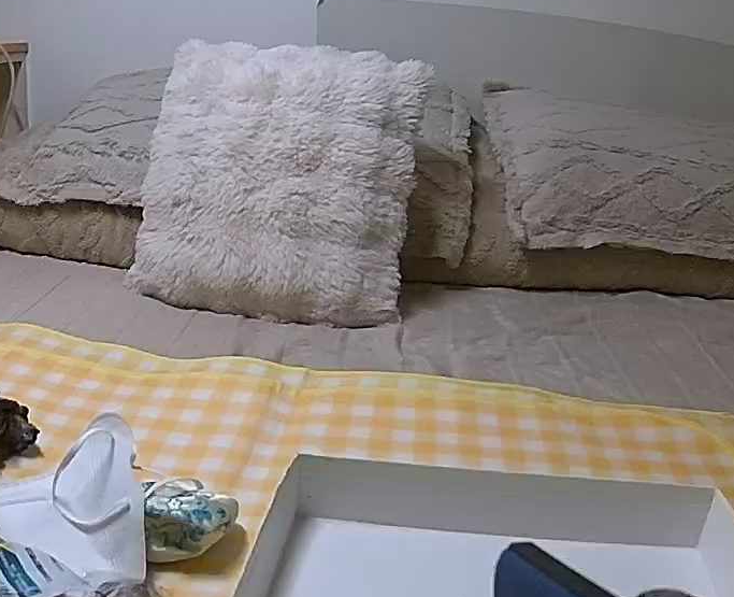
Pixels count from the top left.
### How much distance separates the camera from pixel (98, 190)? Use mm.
1086 millimetres

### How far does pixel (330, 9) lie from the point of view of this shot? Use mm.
1381 millimetres

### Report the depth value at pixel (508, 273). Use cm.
113.4 centimetres

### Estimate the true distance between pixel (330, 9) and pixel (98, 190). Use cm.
57.0 centimetres

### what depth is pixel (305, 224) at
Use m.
0.960 metres

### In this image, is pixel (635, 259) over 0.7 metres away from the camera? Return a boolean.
true

